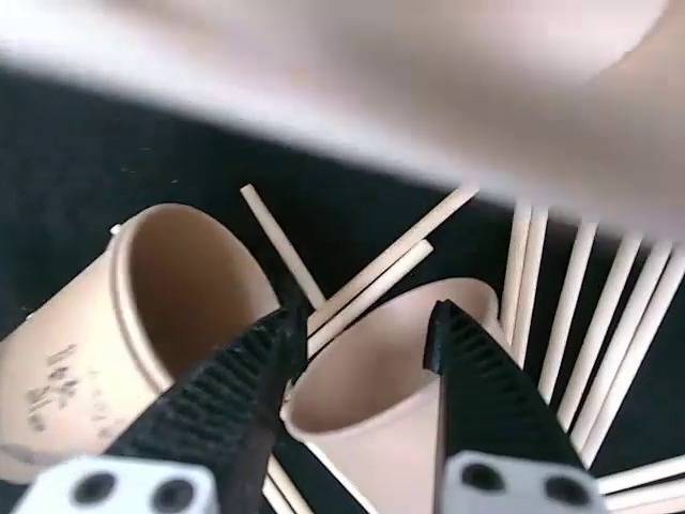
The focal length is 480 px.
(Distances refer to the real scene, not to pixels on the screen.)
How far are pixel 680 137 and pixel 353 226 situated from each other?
0.115m

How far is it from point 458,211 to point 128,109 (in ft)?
0.426

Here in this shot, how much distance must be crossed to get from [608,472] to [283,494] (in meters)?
0.140

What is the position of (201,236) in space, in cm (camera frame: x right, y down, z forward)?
(-5.0, -0.6, 18.1)

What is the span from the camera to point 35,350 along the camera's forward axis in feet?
0.487

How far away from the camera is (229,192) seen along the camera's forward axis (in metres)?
0.188

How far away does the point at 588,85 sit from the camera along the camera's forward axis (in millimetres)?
163

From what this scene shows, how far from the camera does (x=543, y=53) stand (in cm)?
16.2

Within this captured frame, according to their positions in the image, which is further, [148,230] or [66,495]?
[148,230]

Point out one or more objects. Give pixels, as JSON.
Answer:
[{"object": "fallen cup", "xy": [364, 381]}]

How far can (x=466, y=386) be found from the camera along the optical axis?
0.100 metres

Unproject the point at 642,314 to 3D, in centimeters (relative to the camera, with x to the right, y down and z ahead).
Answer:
(11.4, 2.4, 18.2)

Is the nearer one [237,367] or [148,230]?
[237,367]

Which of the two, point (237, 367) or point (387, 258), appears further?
point (387, 258)

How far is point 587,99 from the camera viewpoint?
165mm

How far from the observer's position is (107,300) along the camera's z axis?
0.134 m

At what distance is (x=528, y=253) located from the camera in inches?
7.15

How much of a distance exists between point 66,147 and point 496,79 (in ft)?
0.534
